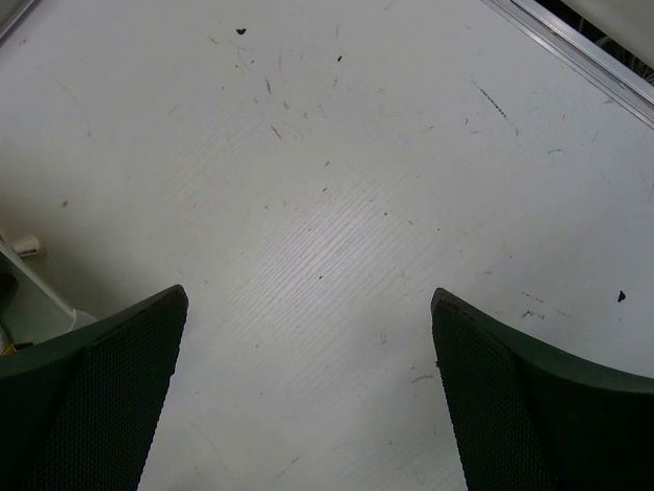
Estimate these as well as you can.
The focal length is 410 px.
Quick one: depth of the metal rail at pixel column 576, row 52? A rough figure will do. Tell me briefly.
Somewhere near 12in.
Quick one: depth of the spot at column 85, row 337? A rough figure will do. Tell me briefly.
Somewhere near 4in.
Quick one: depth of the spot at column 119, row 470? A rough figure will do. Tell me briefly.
Somewhere near 4in.
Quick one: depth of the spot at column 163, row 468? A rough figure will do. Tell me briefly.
Somewhere near 13in.
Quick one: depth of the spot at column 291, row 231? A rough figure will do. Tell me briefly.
Somewhere near 13in.
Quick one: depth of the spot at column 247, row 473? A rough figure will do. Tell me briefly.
Somewhere near 12in.
